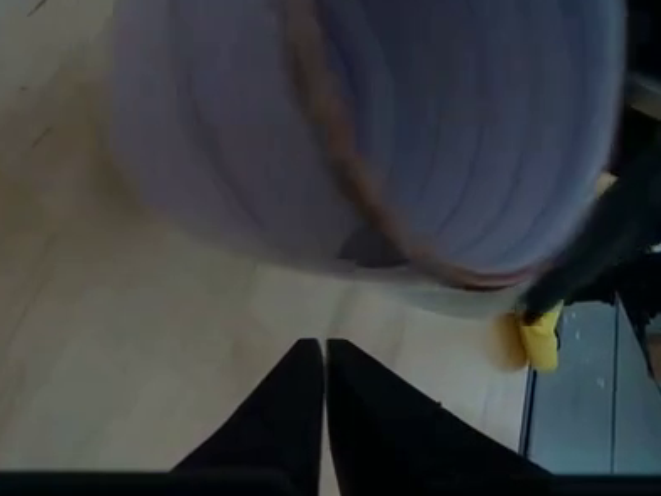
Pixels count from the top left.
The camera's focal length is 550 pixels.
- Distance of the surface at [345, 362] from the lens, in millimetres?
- 90 mm
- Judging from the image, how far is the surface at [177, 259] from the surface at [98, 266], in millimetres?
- 27 mm
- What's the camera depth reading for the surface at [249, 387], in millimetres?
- 183 mm
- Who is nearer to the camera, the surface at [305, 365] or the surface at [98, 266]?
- The surface at [305, 365]
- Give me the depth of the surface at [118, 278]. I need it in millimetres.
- 149 mm
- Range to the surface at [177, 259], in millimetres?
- 166 mm
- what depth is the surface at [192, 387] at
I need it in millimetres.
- 164 mm
